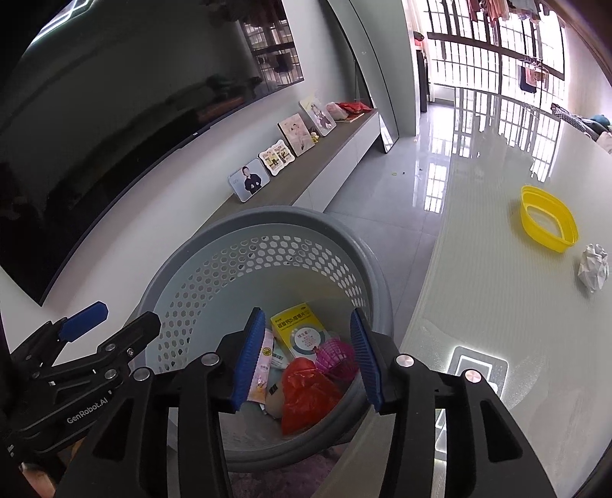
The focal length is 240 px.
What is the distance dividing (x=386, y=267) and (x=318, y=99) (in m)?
1.15

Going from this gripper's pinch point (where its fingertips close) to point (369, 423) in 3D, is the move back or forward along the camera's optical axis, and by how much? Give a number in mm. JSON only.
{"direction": "back", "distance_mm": 32}

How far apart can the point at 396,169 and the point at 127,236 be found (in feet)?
5.44

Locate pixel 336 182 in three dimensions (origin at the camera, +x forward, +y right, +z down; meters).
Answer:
(1.136, 0.155, -0.393)

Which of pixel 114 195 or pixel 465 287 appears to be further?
pixel 114 195

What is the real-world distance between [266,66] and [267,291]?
39.30 inches

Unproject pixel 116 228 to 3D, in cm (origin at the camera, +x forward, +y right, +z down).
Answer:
(58.0, -61.9, -10.4)

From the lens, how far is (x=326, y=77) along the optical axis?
1274mm

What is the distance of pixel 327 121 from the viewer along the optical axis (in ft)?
3.99

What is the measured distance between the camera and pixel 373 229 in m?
1.20

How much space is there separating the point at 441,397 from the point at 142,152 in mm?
790

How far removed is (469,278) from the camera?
0.14 metres

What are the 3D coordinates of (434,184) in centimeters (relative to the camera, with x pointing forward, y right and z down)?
(136.5, 86.8, -51.3)

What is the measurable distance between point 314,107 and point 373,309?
1.35 m

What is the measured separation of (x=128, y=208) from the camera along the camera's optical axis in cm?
60.0

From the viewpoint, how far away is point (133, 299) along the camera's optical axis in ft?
2.24

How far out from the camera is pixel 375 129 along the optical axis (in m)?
1.45

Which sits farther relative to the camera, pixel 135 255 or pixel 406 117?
pixel 406 117

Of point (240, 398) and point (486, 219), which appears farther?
point (486, 219)

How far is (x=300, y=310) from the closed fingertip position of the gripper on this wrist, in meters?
0.25

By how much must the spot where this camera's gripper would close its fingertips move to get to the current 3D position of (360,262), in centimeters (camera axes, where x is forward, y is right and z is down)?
(6.1, 4.4, -3.5)

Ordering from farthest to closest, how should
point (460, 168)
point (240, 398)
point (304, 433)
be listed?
point (460, 168), point (304, 433), point (240, 398)

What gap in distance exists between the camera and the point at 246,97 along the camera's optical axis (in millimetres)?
757

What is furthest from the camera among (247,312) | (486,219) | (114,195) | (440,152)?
(440,152)

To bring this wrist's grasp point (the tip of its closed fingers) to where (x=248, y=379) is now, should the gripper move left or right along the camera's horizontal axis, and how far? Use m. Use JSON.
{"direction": "left", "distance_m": 0.024}

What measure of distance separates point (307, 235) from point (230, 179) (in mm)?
714

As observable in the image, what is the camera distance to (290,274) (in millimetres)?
330
